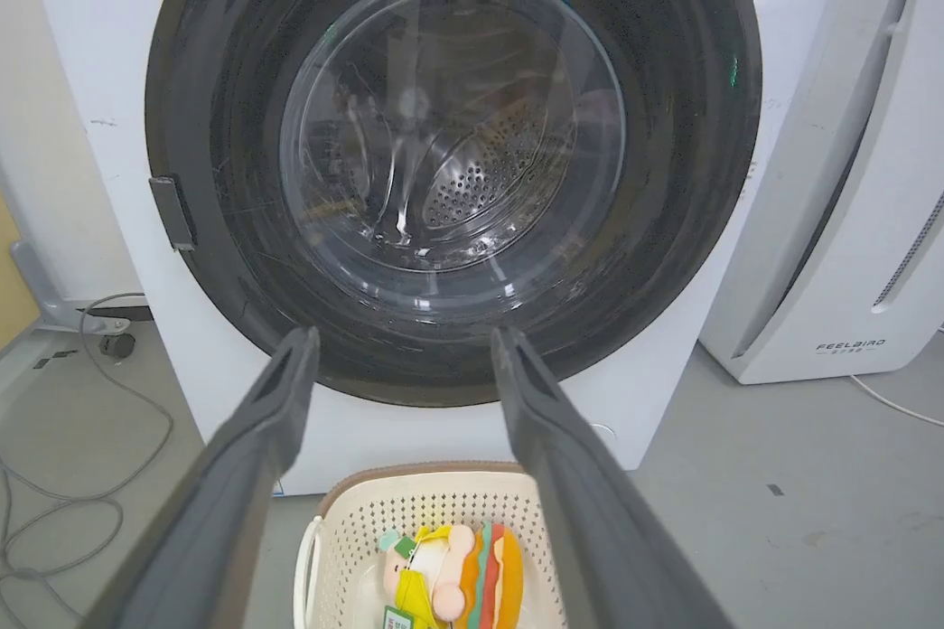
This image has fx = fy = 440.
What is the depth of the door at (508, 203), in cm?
37.4
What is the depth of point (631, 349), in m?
0.52
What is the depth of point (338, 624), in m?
0.49
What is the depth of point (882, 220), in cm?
61.4
